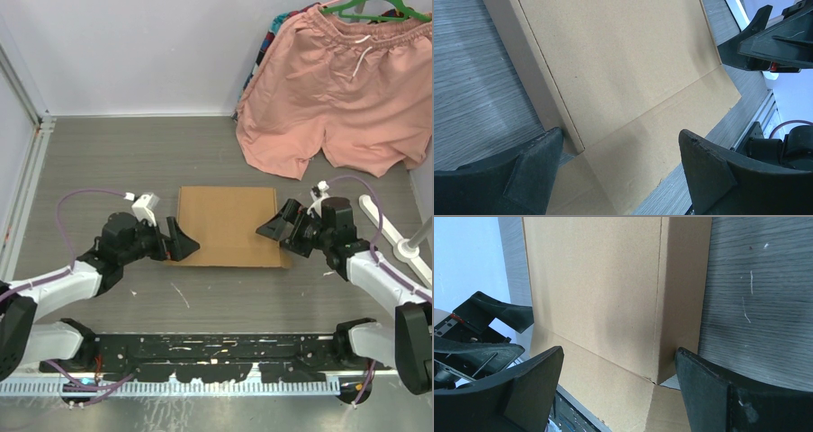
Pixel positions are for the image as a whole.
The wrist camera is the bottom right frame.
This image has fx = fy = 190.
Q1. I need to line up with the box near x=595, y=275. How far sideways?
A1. Left: 2.0 cm

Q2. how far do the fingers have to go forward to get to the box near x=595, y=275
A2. 6.3 cm

